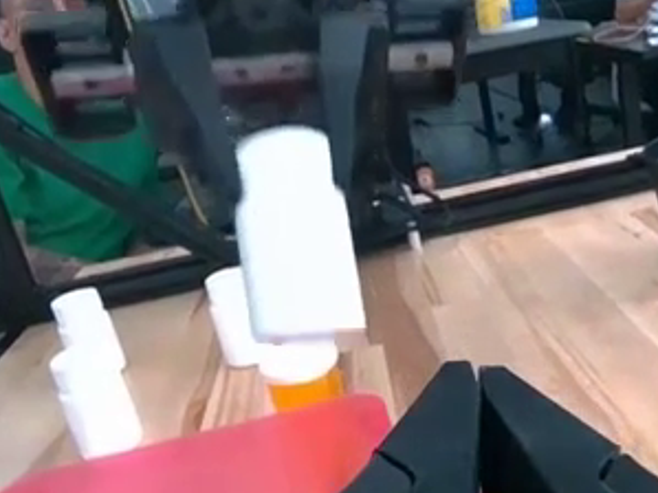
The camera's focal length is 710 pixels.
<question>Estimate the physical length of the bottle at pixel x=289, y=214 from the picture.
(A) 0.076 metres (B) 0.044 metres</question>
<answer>(A)</answer>
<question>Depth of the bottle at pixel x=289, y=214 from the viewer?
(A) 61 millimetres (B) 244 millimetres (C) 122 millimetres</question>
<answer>(B)</answer>
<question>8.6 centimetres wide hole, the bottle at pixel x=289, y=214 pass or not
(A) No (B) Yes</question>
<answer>(B)</answer>
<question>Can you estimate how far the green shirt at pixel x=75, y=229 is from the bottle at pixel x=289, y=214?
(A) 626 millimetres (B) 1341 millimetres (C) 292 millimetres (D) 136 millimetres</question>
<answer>(B)</answer>
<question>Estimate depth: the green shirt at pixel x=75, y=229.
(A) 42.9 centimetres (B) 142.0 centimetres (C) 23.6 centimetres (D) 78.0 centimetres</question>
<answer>(B)</answer>
